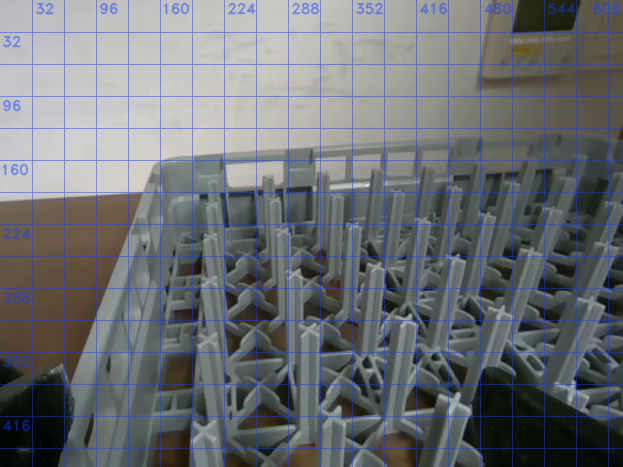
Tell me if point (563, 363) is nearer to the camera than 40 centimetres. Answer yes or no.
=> yes
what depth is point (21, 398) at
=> 7.2 centimetres
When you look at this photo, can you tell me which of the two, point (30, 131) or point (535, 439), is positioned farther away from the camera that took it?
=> point (30, 131)
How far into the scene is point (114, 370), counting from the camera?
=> 20.9 centimetres
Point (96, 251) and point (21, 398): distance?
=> 43.5 centimetres
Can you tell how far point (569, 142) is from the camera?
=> 51.3 centimetres
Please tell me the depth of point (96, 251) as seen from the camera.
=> 46.2 centimetres
